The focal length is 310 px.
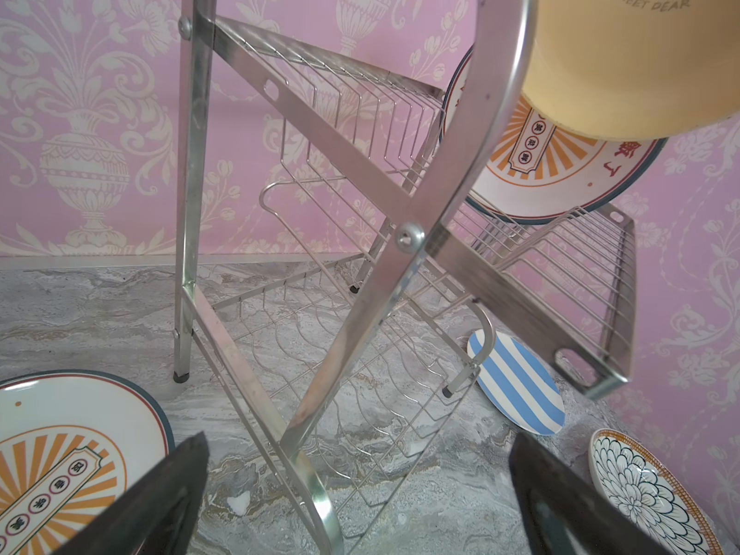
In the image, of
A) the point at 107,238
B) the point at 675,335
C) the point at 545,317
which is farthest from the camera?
the point at 675,335

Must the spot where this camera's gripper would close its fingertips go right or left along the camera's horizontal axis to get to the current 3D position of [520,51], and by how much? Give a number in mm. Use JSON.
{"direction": "right", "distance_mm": 41}

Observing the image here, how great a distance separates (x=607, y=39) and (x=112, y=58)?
44.1cm

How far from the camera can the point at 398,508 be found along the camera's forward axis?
0.36 metres

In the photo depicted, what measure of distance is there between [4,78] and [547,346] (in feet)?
1.57

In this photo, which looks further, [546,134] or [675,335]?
[675,335]

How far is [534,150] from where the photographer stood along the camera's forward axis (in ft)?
1.06

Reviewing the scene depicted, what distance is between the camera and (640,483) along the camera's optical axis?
1.768 feet

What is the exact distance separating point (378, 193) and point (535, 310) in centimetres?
6.5

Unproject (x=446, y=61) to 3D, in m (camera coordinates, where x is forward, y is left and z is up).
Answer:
(0.483, -0.117, 0.314)

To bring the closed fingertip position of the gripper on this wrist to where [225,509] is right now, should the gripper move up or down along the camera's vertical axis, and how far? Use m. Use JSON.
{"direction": "down", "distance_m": 0.156}

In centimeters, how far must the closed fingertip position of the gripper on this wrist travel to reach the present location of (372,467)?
32.7

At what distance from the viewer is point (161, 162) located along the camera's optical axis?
1.277 ft

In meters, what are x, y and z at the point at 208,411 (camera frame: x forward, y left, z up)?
(0.342, 0.180, -0.140)

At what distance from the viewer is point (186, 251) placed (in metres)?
0.24

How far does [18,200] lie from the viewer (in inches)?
13.53

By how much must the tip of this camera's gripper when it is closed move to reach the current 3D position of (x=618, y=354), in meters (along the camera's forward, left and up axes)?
(0.006, -0.082, 0.026)

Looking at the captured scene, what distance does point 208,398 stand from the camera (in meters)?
0.35

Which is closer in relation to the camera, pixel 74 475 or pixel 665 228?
pixel 74 475

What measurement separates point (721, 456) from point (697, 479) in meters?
0.07

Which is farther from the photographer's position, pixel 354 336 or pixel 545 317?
pixel 354 336

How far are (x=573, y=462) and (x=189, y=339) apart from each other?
0.60 meters

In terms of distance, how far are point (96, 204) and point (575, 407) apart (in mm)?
857

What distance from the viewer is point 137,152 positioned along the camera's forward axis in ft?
1.21

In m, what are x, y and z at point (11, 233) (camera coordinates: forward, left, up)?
(0.363, 0.440, 0.050)

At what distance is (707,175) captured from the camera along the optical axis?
59.8cm

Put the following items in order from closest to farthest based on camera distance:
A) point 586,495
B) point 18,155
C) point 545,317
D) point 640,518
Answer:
point 586,495 < point 545,317 < point 18,155 < point 640,518
